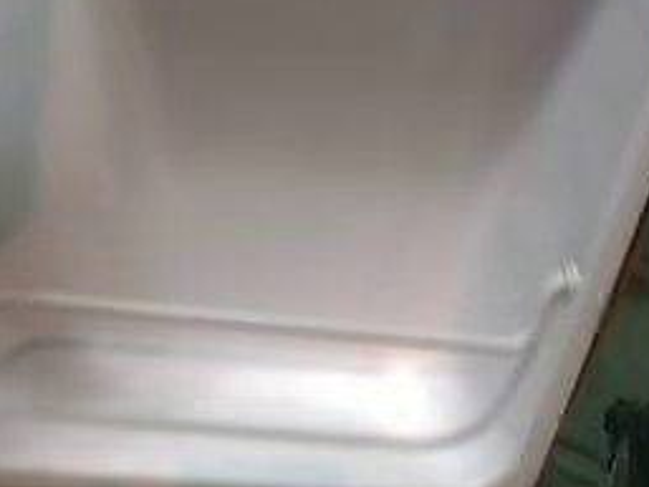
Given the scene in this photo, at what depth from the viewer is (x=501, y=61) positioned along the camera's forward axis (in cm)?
32.9

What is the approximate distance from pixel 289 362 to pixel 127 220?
0.075 m

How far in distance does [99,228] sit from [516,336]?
141 millimetres

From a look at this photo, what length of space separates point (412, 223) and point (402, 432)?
0.232ft

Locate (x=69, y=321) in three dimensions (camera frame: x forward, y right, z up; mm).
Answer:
(320, -82, -25)

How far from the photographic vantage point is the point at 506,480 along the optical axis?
34.7cm

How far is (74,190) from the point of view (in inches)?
12.08

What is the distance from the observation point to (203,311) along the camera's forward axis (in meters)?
0.334

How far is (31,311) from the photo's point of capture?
315 mm

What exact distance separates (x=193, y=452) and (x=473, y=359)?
101mm

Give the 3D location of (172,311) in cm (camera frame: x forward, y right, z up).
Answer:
(33.1, -5.0, -2.2)

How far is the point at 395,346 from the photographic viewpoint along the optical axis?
356mm

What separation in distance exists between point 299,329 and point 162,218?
61 millimetres

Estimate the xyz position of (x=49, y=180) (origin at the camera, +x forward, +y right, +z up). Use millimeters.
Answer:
(303, -83, 19)

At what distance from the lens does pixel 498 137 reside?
1.111 ft

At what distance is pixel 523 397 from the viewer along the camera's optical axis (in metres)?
0.346

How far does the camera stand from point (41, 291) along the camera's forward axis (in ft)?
1.029

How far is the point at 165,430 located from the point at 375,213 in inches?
3.84
